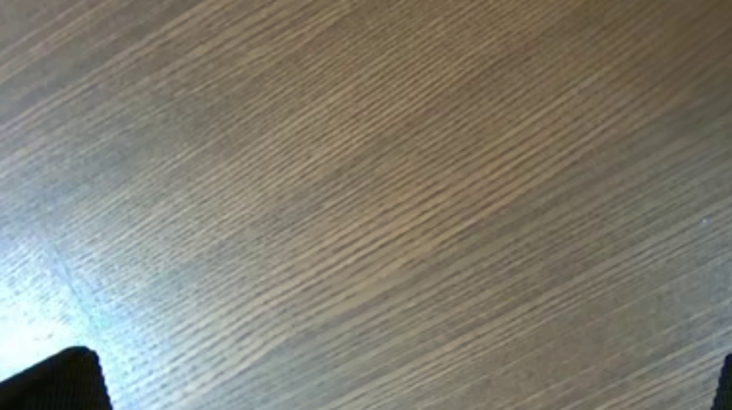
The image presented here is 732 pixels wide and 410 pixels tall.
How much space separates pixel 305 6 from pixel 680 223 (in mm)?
175

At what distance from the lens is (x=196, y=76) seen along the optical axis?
26.5cm

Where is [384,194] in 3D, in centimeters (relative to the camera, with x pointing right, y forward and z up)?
(0.8, 25.8, 0.5)

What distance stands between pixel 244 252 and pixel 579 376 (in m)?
0.146

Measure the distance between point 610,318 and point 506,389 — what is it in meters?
0.051

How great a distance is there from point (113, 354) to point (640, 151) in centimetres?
23.7

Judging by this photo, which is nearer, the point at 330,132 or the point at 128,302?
the point at 330,132

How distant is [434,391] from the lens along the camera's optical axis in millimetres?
264

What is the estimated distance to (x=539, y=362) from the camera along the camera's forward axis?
256 millimetres

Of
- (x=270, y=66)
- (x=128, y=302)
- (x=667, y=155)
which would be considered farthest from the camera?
(x=128, y=302)

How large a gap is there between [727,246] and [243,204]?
19.6 cm

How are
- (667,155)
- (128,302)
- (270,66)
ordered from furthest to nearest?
1. (128,302)
2. (270,66)
3. (667,155)

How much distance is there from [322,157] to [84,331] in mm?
130

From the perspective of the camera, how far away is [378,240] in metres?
0.261

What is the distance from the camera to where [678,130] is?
238 millimetres

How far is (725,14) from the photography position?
230mm

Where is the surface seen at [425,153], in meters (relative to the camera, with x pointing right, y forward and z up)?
(0.024, 0.254, 0.021)

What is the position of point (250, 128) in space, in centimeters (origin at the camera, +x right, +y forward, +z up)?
(-4.8, 26.4, 3.2)

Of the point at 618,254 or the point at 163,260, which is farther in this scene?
the point at 163,260

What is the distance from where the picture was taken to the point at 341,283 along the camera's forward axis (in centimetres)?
26.5

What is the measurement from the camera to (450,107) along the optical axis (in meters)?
0.250

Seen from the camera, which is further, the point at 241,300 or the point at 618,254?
the point at 241,300

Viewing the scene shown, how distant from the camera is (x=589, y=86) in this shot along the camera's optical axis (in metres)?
0.241
